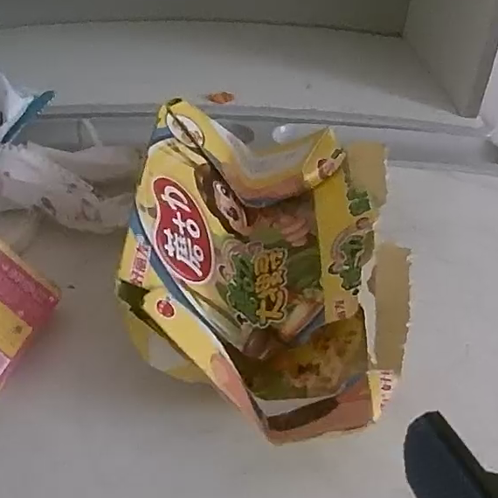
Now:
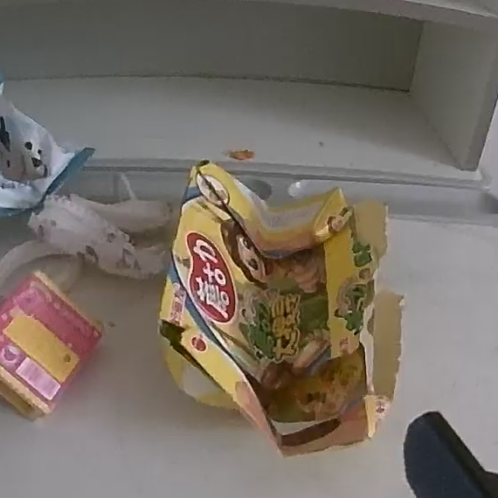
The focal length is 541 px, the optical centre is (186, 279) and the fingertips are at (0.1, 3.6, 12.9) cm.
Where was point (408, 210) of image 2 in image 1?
[407, 156]
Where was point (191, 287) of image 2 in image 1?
[158, 240]
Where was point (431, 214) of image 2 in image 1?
[432, 161]
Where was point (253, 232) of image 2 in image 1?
[232, 178]
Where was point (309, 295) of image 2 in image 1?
[298, 249]
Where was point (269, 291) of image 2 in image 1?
[251, 245]
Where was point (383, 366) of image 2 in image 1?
[388, 334]
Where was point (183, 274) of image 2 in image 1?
[149, 226]
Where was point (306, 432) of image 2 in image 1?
[297, 413]
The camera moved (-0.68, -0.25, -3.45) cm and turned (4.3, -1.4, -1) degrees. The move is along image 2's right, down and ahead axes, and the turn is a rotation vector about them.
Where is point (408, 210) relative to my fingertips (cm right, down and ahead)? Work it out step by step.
Match in image 1: (407, 156)
Lens distortion: too large to triangulate
Depth by eye ≈ 32.9 cm
Right of the camera ≈ 14.5 cm
Down from the camera ≈ -4.5 cm
Offset = (right, down, depth) − fingertips = (14.5, -4.5, 32.9) − (0.1, 3.6, 12.9) = (14.4, -8.1, 20.0) cm
Between the fingers? no
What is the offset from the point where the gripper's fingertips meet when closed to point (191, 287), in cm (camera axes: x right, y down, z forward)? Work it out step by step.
Match in image 1: (158, 240)
Lens distortion: small
Corrected for the turn = (158, 240) rotated by (-4.3, 1.4, 1) degrees = (172, 280)
Disparity in x = 172 − 191 = -19 px
Pixels from centre = 172 − 186 = -14 px
Depth = (focal length × move right − pixels from centre × move ahead) ÷ disparity = (541 × (-0.68) − (-14) × (-3.45)) ÷ (-19) = (-367.88 − 48.3) ÷ (-19) = -416.18 ÷ (-19) = 21.9 cm
Right of the camera = (x − centre x) × depth ÷ focal length = (191 − 186) × 21.9 ÷ 541 = 0.2 cm
Down from the camera = (y − centre y) × depth ÷ focal length = (287 − 279) × 21.9 ÷ 541 = 0.3 cm
Offset = (right, down, depth) − fingertips = (0.2, 0.3, 21.9) − (0.1, 3.6, 12.9) = (0.1, -3.3, 9.0) cm
Between the fingers? no
